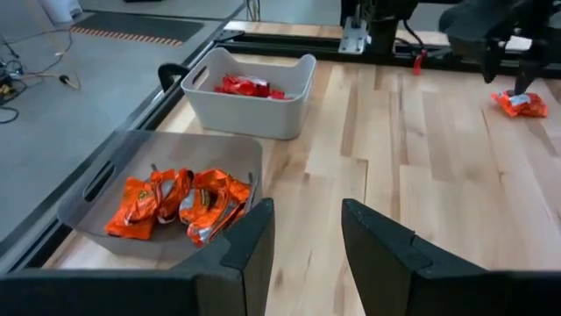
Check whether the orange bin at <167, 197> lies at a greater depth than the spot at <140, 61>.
No
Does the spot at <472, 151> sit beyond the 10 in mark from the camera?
Yes
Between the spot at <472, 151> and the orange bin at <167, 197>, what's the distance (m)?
Around 0.432 m
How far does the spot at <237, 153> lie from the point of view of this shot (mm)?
Around 363 mm
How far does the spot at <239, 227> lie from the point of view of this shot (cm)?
Around 7.9 cm
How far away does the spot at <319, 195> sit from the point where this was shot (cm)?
Around 38.1 cm
